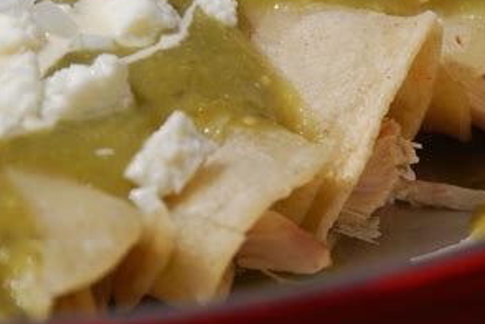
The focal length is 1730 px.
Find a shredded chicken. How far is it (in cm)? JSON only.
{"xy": [398, 185], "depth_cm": 38.2}
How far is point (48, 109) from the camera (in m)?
0.346
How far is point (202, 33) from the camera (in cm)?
37.1
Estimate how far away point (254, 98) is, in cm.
36.3
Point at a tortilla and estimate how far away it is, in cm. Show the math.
Position in the image: (350, 85)
Edge pixels: (325, 238), (353, 10)
Span in the image = √((353 - 325)² + (238 - 10)²) = 230 px
Real span ≈ 4.9 cm
Distance = focal length · real span / span in the image = 1730 · 4.9 / 230 = 36.9 cm
